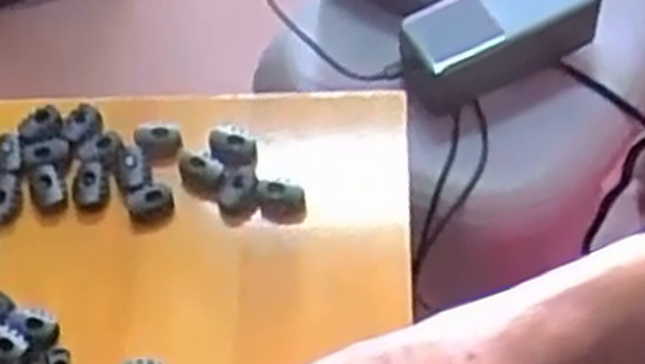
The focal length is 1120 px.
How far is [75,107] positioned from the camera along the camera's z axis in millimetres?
524

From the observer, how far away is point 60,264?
49.4 cm

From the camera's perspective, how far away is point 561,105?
30.34 inches

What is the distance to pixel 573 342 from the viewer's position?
0.362m

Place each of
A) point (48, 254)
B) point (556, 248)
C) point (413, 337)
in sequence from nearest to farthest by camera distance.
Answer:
point (413, 337), point (48, 254), point (556, 248)

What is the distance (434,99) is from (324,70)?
7.9 centimetres

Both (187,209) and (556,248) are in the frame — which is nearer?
(187,209)

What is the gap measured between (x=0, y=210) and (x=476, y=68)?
360 mm

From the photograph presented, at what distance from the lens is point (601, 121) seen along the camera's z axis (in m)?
0.771

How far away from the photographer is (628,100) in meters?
0.783

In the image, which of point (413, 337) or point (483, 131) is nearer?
point (413, 337)

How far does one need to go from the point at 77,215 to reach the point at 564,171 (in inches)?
14.60

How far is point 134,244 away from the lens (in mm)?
499

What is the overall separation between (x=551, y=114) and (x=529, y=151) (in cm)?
3.2

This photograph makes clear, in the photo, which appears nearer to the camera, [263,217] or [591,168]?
[263,217]

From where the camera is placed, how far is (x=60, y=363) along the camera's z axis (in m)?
0.464

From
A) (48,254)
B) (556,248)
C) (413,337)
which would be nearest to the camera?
(413,337)

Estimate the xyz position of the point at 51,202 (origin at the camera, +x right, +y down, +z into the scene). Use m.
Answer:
(-0.124, 0.009, 0.504)

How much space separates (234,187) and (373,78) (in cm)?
29.1

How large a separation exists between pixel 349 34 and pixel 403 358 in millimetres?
476

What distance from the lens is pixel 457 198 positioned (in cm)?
73.5

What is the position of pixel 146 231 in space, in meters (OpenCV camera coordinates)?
(-0.079, 0.022, 0.499)

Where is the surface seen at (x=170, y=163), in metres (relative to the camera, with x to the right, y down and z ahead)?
(-0.071, -0.009, 0.514)
